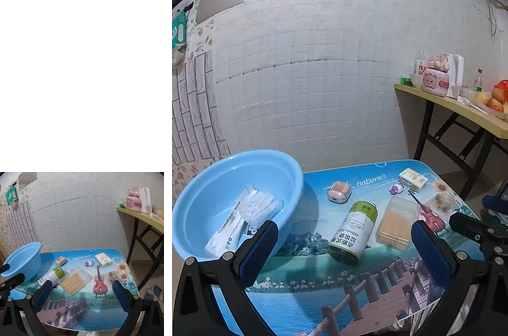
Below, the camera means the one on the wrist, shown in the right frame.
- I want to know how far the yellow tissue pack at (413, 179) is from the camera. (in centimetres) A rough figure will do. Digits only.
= 34
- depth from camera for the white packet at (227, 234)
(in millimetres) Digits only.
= 208
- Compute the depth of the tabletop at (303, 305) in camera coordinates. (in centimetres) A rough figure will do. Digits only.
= 15
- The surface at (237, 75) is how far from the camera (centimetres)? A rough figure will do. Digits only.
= 52
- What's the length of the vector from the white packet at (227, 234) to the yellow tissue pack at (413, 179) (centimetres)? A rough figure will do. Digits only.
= 40
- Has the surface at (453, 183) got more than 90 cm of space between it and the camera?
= yes
